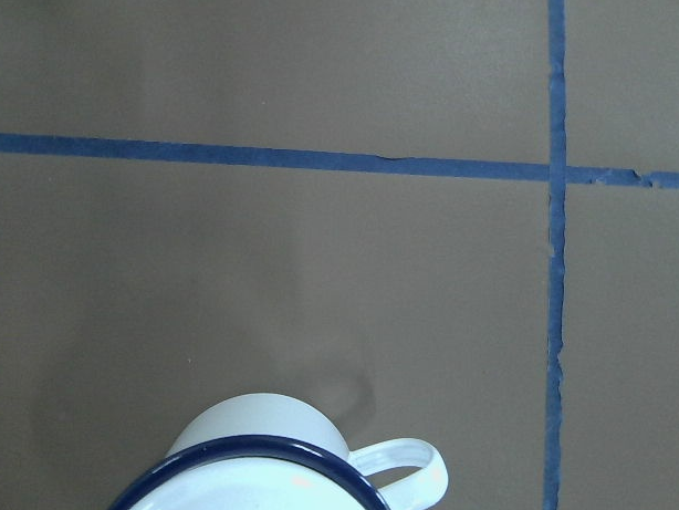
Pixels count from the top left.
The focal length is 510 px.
[request] depth of the spot at pixel (225, 230)
Reply in plain English.
[reply] Looks like 27.0 centimetres.
[request] How far off is the spot at pixel (216, 341) from whoever took this picture? Reply in plain English.
[reply] It's roughly 26.8 centimetres from the lens.
[request] Depth estimate for the spot at pixel (372, 461), please. Reply in plain English.
[reply] It's 24.8 centimetres away.
[request] how far away is the spot at pixel (653, 14) from the camera in this shot
Reply in plain English.
[reply] 30.2 centimetres.
[request] Length of the straight line joining the spot at pixel (211, 16) and the spot at pixel (175, 154)? Reply in plain English.
[reply] They're about 7.7 centimetres apart.
[request] What distance separates the spot at pixel (211, 16) from the camera? Reply in plain English.
[reply] Roughly 27.4 centimetres.
